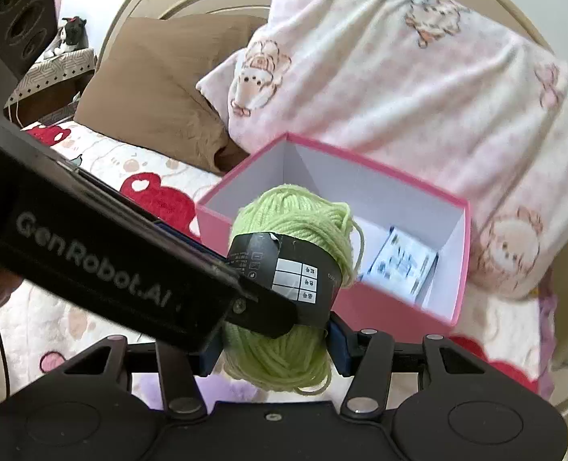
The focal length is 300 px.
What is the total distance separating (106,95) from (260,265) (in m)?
0.76

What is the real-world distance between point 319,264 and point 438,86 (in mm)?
355

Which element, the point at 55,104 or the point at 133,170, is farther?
the point at 55,104

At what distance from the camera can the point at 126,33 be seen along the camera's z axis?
63.5cm

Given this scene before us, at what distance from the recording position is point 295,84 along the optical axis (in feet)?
1.38

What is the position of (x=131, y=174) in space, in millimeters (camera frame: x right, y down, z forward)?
(-294, -113, 524)

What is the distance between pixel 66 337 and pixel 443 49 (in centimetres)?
61.5

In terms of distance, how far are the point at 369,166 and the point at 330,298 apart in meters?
0.31

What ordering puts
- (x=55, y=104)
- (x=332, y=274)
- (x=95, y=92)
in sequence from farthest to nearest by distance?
(x=55, y=104)
(x=95, y=92)
(x=332, y=274)

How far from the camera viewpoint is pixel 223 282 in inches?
2.39

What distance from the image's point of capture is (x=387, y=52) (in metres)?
0.36

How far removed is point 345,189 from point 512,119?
27.5 cm

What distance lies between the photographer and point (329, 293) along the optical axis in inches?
5.10

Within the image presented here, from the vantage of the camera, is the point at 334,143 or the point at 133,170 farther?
the point at 133,170

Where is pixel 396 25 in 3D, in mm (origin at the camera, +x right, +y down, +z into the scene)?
(162, -296, 333)

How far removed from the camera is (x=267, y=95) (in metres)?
0.45

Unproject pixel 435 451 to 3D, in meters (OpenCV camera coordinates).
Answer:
(0.027, 0.038, 0.037)

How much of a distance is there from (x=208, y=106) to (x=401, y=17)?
36.6cm

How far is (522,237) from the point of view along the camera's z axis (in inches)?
12.75

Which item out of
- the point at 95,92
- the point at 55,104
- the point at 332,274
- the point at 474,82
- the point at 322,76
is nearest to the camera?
the point at 332,274

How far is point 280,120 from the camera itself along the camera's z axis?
1.488 feet

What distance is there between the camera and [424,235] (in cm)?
41.4

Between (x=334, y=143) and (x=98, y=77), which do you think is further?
(x=98, y=77)
